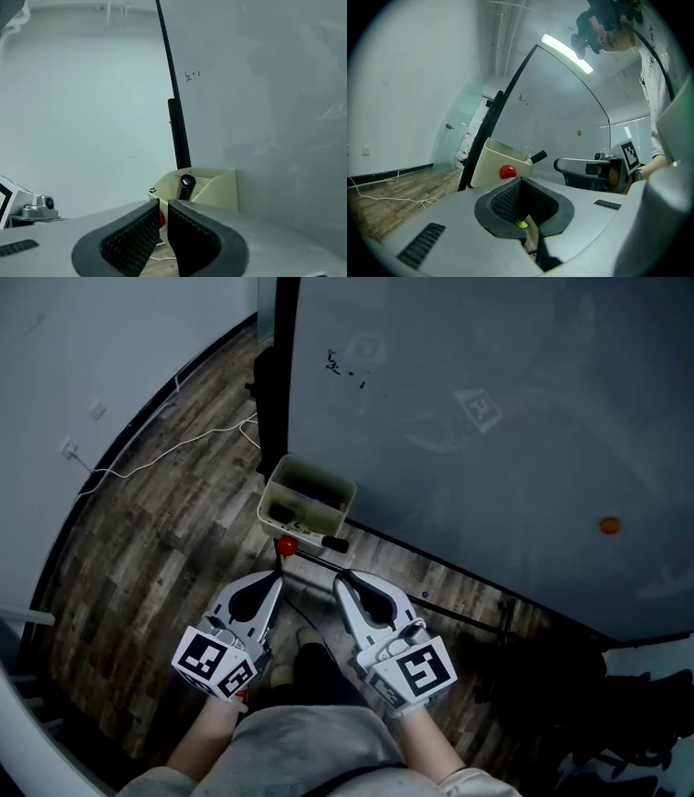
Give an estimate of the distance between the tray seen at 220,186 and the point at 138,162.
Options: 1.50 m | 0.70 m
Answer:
1.50 m
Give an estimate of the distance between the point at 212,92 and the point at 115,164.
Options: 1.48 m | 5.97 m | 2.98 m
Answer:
1.48 m
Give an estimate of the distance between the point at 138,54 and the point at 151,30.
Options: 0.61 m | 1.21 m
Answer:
0.61 m
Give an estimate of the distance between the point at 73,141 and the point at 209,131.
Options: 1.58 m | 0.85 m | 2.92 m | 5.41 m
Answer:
1.58 m
